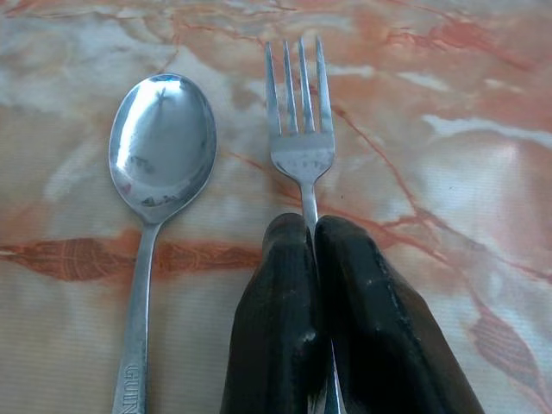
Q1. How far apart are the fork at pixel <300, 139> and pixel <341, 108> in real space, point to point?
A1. distance from the fork at pixel <300, 139> to pixel <341, 108> is roughly 5.1 centimetres

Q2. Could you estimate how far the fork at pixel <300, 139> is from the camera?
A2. The fork at pixel <300, 139> has a depth from the camera of 12.4 centimetres.

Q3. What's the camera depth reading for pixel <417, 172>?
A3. Pixel <417, 172> appears at a camera distance of 13.9 centimetres.

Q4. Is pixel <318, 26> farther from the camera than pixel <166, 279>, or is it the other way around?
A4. In this photo, of pixel <318, 26> and pixel <166, 279>, the more distant one is pixel <318, 26>.

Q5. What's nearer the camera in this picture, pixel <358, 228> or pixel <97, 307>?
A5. The nearer to the camera, of pixel <358, 228> and pixel <97, 307>, is pixel <358, 228>.

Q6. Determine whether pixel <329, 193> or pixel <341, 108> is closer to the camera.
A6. Weighing pixel <329, 193> against pixel <341, 108> for camera distance, the nearer is pixel <329, 193>.

